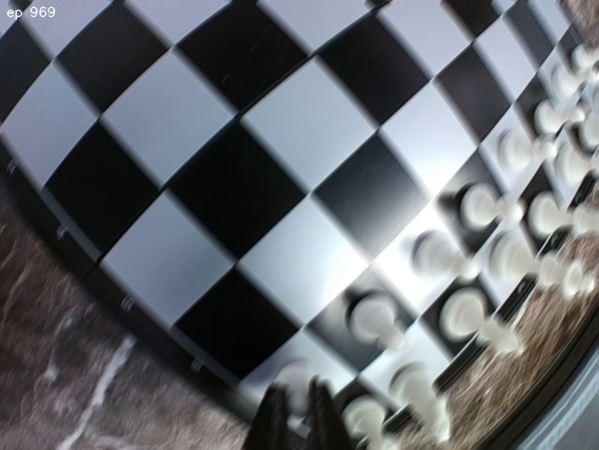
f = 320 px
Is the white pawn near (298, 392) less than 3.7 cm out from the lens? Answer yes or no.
no
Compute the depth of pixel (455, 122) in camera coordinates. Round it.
Somewhere near 10 cm.
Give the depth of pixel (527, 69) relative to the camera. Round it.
11 cm, roughly.
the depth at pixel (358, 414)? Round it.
Roughly 11 cm.
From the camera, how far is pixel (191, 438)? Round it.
Its depth is about 12 cm.
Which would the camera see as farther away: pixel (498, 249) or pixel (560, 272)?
Farther: pixel (498, 249)
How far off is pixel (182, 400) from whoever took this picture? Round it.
12 cm or so.
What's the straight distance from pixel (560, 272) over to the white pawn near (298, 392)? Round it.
Close to 10 cm.
